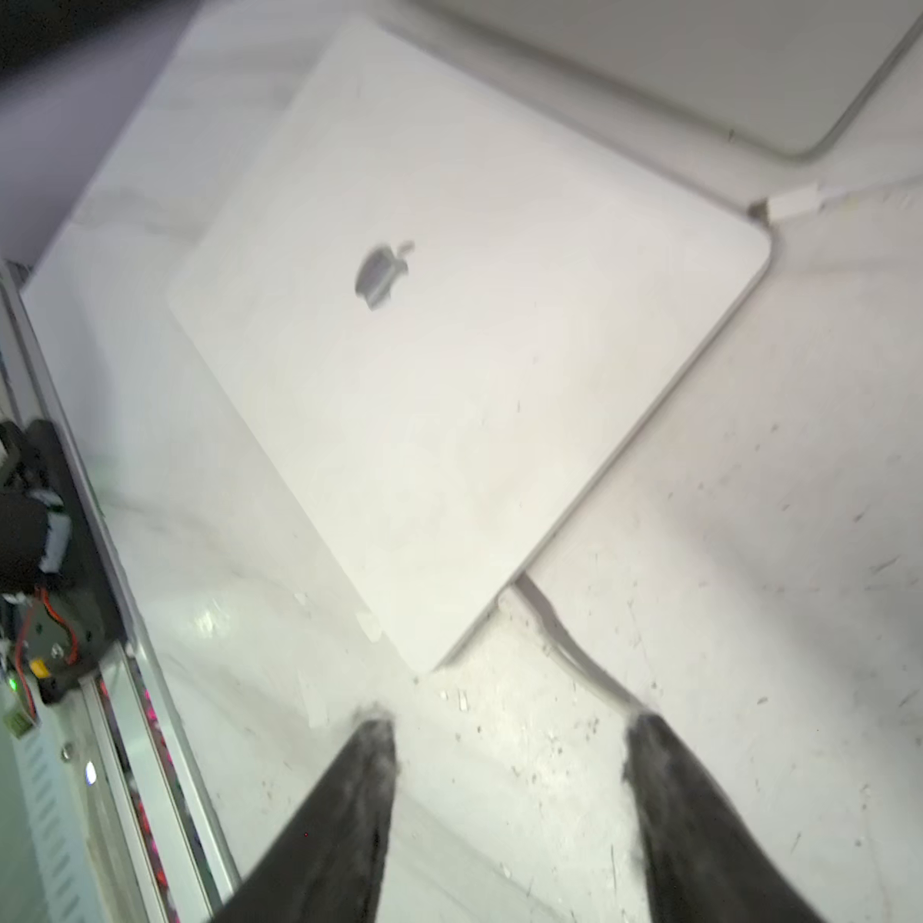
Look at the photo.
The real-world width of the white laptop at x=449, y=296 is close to 220 mm.
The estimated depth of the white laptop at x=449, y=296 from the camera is 256 mm.
